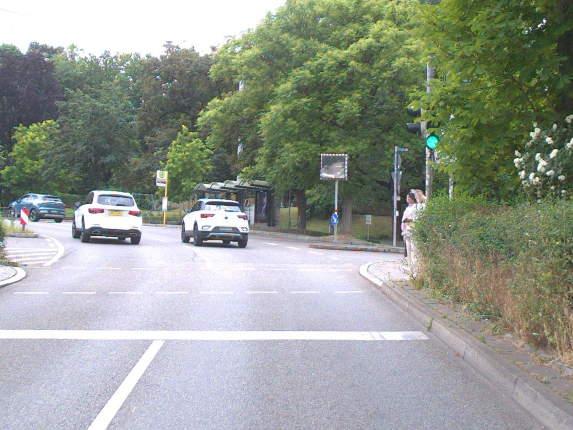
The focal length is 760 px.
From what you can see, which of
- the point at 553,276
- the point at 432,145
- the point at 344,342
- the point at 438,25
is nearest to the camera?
the point at 553,276

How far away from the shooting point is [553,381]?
565 centimetres

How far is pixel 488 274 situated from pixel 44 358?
4822mm

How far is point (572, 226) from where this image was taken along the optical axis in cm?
670

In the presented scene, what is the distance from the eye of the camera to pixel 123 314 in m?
9.63

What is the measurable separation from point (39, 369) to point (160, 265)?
9.79 metres

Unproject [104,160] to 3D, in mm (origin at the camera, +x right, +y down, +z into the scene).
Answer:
(-13616, -3896, 57024)

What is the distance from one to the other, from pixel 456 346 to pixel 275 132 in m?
26.0

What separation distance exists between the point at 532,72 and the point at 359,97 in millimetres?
22766

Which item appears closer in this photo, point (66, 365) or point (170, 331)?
point (66, 365)

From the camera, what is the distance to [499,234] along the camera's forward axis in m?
8.56

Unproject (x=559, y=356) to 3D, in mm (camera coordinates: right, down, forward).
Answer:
(2246, 1110, 6312)

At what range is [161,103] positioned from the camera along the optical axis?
222 ft

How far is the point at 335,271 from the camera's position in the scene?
1573 centimetres

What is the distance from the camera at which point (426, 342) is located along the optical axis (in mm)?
8007

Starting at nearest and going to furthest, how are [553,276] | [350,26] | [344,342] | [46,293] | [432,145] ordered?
1. [553,276]
2. [344,342]
3. [46,293]
4. [432,145]
5. [350,26]

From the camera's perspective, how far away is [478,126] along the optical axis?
407 inches

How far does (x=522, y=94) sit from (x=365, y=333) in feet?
16.3

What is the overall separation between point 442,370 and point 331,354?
1116 millimetres

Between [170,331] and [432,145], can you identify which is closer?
[170,331]

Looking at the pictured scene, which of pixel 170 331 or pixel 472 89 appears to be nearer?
pixel 170 331

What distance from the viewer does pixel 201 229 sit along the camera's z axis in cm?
2478

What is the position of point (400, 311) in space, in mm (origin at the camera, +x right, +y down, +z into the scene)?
(1495, 1205, 10070)
